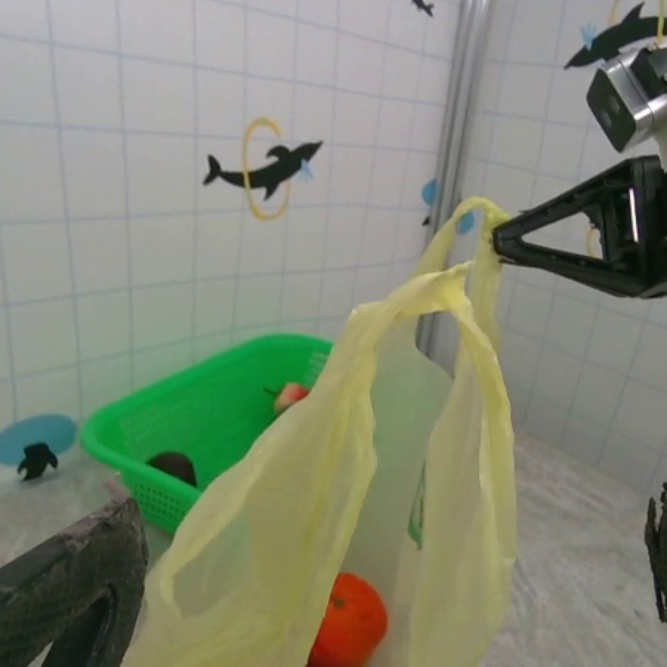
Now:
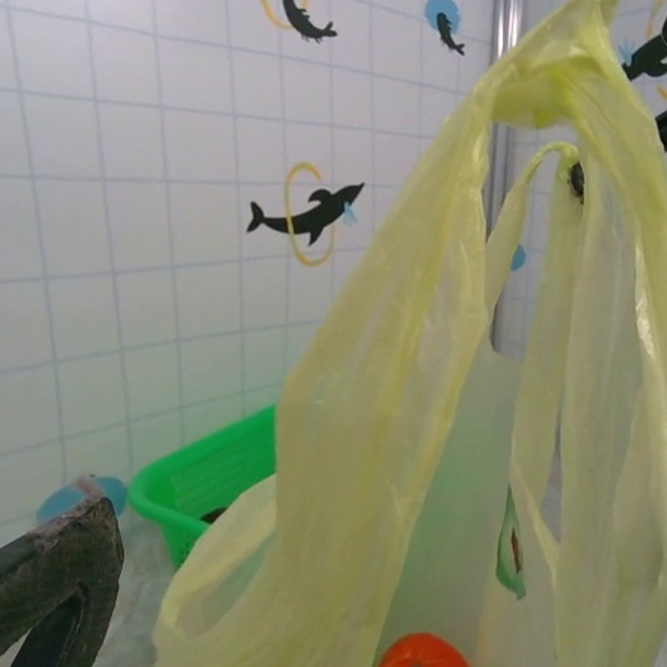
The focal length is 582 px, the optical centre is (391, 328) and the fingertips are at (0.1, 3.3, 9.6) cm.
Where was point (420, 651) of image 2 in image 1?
[344, 588]
